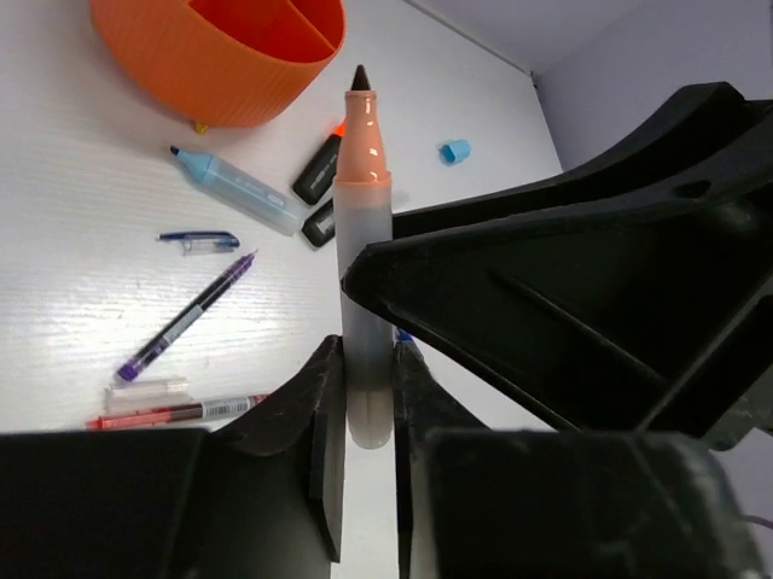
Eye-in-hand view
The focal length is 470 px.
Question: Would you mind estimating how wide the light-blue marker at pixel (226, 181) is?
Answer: 2.4 centimetres.

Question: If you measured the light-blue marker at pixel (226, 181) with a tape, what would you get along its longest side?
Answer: 9.9 centimetres.

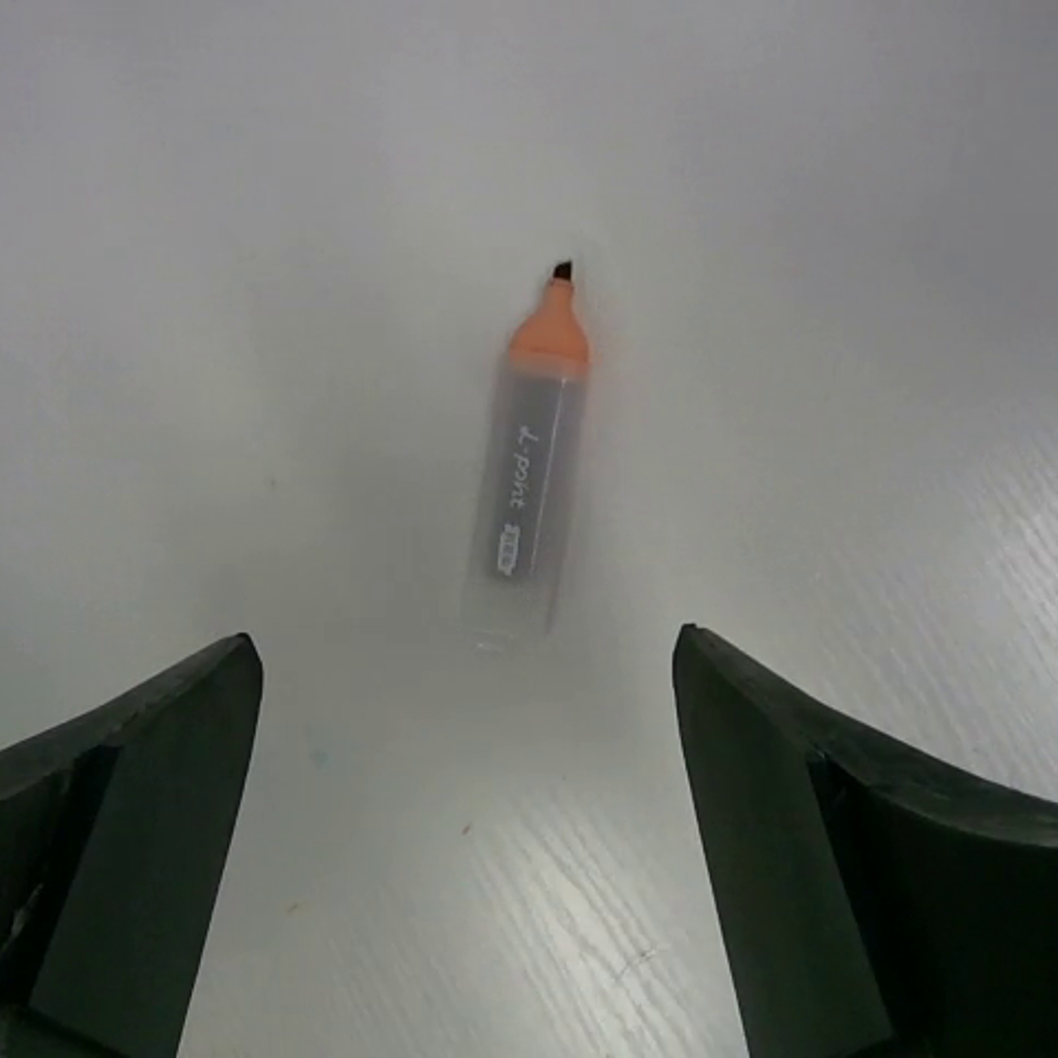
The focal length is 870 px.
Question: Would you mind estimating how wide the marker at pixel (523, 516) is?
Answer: 2.2 centimetres.

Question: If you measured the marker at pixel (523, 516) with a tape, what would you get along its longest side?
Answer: 10.0 centimetres.

